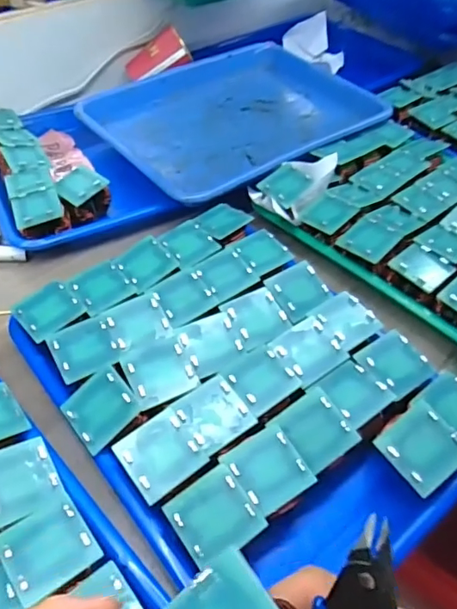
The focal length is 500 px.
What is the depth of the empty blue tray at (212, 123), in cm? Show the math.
Edges: (75, 109), (390, 115)
Physical size: about 40.1 cm
Apparent size = sqrt((390 - 75)^2 + (115 - 109)^2) = 315 px
Depth = focal length * physical size / apparent size = 500 * 40.1 / 315 = 63.7 cm
